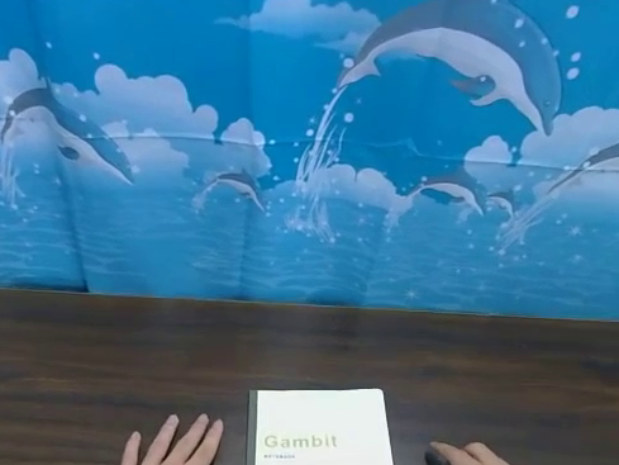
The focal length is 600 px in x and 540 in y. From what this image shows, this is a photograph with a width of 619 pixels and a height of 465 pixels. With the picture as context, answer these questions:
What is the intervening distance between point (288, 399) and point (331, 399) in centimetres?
4.6

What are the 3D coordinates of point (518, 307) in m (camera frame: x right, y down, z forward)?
(0.256, 0.106, 0.760)

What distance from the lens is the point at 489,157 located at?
0.61m

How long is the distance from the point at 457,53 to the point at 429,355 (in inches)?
14.02

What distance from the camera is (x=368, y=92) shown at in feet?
1.93

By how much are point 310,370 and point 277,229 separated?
0.18 meters

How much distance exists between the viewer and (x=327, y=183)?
2.173ft

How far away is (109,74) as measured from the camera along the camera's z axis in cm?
55.9

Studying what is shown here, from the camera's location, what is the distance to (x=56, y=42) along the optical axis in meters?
0.54

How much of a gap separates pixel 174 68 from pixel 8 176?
0.26 metres

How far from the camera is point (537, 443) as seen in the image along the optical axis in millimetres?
606

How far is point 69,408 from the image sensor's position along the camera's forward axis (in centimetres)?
59.6

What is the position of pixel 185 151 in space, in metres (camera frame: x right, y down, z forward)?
(-0.127, -0.090, 0.620)

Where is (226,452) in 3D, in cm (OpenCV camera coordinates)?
(-8.4, 24.6, 57.2)

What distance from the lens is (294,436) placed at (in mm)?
588

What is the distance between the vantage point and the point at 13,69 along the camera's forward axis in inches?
22.99
